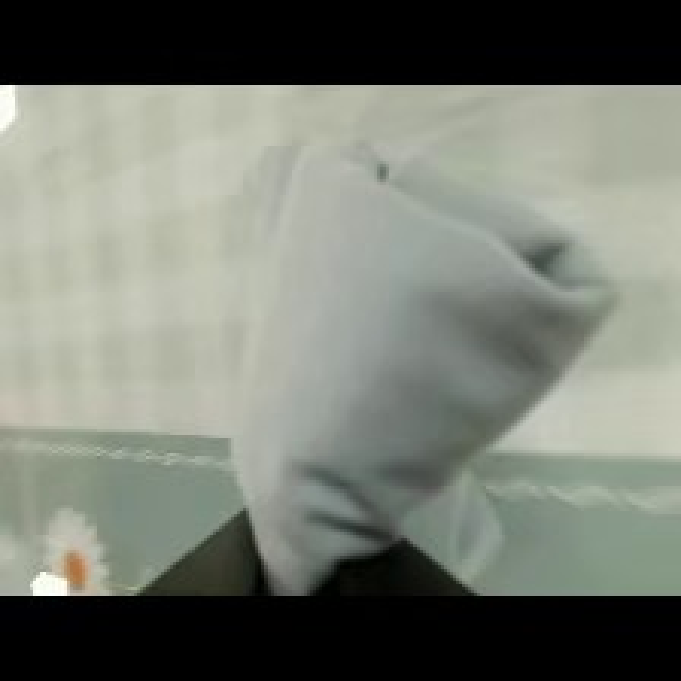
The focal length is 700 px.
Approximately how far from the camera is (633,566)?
0.298m

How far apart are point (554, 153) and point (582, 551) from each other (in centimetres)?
17.4

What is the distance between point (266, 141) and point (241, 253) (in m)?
0.069

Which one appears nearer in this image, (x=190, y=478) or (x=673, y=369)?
(x=673, y=369)

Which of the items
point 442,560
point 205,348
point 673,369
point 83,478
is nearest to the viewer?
point 673,369

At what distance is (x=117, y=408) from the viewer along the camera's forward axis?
0.562m

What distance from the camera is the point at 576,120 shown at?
0.285m

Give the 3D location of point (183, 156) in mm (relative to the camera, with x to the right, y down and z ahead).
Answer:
(-75, -149, 465)

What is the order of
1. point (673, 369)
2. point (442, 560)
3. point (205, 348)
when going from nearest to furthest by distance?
point (673, 369) → point (442, 560) → point (205, 348)

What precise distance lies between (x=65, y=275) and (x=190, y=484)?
0.223 meters

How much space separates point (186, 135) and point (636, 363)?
31.5 centimetres

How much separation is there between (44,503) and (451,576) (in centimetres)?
60.2

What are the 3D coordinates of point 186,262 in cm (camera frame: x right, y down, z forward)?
(-7.4, -8.0, 47.7)

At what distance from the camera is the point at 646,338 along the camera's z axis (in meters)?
0.280

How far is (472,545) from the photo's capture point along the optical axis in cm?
35.0

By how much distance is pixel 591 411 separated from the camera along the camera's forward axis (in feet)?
0.986

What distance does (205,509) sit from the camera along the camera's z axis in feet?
1.632

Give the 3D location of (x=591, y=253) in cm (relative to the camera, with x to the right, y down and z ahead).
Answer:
(12.2, -5.2, 28.9)

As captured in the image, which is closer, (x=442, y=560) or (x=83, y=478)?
(x=442, y=560)

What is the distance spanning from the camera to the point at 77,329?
594 mm

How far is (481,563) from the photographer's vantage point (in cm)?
34.7

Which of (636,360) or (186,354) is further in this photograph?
(186,354)

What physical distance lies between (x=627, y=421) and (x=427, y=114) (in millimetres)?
168
